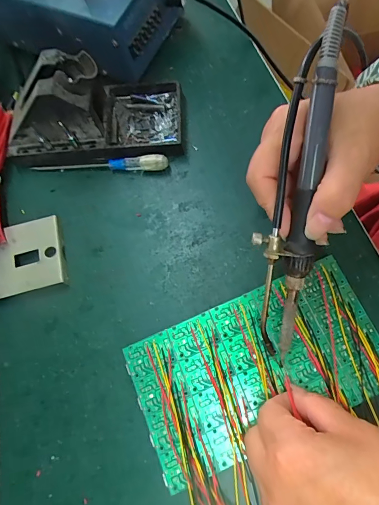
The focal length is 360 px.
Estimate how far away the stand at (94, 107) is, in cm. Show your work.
Opposite edges: (13, 109), (182, 108)
True span ≈ 15.0 cm
Apparent span = sqrt((182 - 13)^2 + (109 - 108)^2) = 169 px
Depth = focal length * true span / apparent span = 360 * 15.0 / 169 = 32.0 cm
